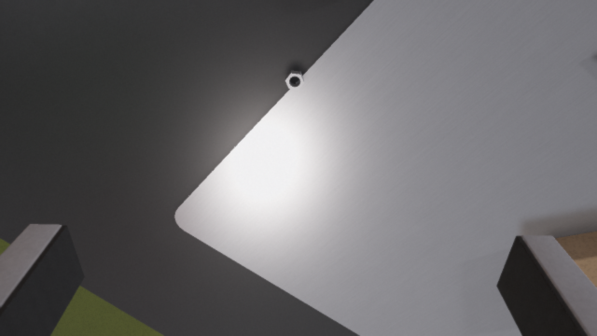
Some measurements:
**Could you tell me how far apart the nut located at (297,85) and the spot at (309,287) really are?
A: 6.6 centimetres
B: 11.0 centimetres
C: 18.2 centimetres
D: 4.0 centimetres**
C: 18.2 centimetres

**what is distance of the spot at (215,88) to the camera
A: 13.6 centimetres
B: 25.5 centimetres**
B: 25.5 centimetres

**The nut located at (297,85) — depth?
A: 25.0 centimetres
B: 12.4 centimetres**
A: 25.0 centimetres

**The spot at (10,6) — depth?
A: 13.8 centimetres
B: 23.0 centimetres
C: 38.3 centimetres
D: 63.9 centimetres**
B: 23.0 centimetres

**What's the distance from my viewpoint to the spot at (387,17)?
A: 23.0 centimetres
B: 49.1 centimetres**
A: 23.0 centimetres

**Which is closest to the camera between the spot at (480,35) and the spot at (274,213)?
A: the spot at (480,35)
B: the spot at (274,213)**
A: the spot at (480,35)

**The spot at (387,17) is how far from the spot at (10,6)?
A: 20.7 centimetres
B: 13.3 centimetres
C: 8.6 centimetres
D: 32.0 centimetres**
A: 20.7 centimetres

